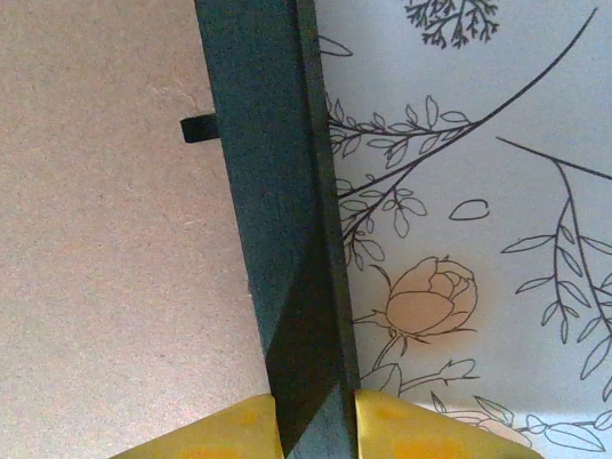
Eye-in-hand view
What's the distance from my viewpoint to point <317, 376> (centimetres)?
8.4 cm

Point <542, 225> and point <103, 312>: which is further from the camera?
Point <103, 312>

Camera-to-point <539, 120> range (centimetres)?
7.4 cm

Point <211, 85> to point <508, 26>, how far (centimetres)?
4.8 cm

